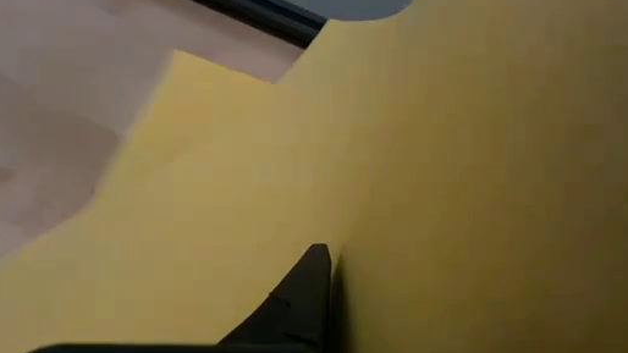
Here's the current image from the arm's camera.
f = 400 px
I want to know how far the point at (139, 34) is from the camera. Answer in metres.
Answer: 0.298 metres
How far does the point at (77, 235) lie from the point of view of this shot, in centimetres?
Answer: 24.2 centimetres
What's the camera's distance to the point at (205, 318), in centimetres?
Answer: 22.9 centimetres
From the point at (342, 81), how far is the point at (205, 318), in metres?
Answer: 0.176 metres
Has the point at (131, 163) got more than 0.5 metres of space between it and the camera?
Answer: no
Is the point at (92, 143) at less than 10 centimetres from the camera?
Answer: no
